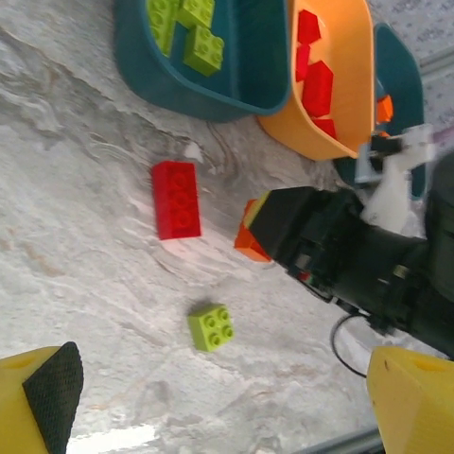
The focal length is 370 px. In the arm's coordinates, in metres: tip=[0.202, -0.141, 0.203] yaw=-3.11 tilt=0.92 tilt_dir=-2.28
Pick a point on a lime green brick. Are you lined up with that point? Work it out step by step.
Lime green brick: at (162, 16)
Going straight down, the gripper lands at: (21, 322)
Error right in the image ≈ 0.084 m
Error up in the image ≈ 0.257 m
Image right, in the arm's axes = (cos(yaw), sin(yaw)) = (cos(-3.11), sin(-3.11)) = (-1.000, -0.032)
Image up, in the arm's axes = (-sin(yaw), cos(yaw)) = (0.032, -1.000)
Move = error right × image right + error up × image up = 0.084 × (-1.000, -0.032) + 0.257 × (0.032, -1.000) = (-0.076, -0.260) m
Target = tip + move = (0.202, -0.141) + (-0.076, -0.260) = (0.126, -0.401) m
Distance to move = √((-0.076)² + (-0.260)²) = 0.271 m
Lined up (within 0.02 m)? 0.271 ≥ 0.02, so no
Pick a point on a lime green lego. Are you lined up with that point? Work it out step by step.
Lime green lego: at (210, 325)
Going straight down, the gripper lands at: (21, 322)
Error right in the image ≈ 0.145 m
Error up in the image ≈ -0.009 m
Image right, in the arm's axes = (cos(yaw), sin(yaw)) = (cos(-3.11), sin(-3.11)) = (-1.000, -0.032)
Image up, in the arm's axes = (-sin(yaw), cos(yaw)) = (0.032, -1.000)
Move = error right × image right + error up × image up = 0.145 × (-1.000, -0.032) + (-0.009) × (0.032, -1.000) = (-0.145, 0.004) m
Target = tip + move = (0.202, -0.141) + (-0.145, 0.004) = (0.057, -0.137) m
Distance to move = √((-0.145)² + 0.004²) = 0.145 m
Lined up (within 0.02 m)? 0.145 ≥ 0.02, so no
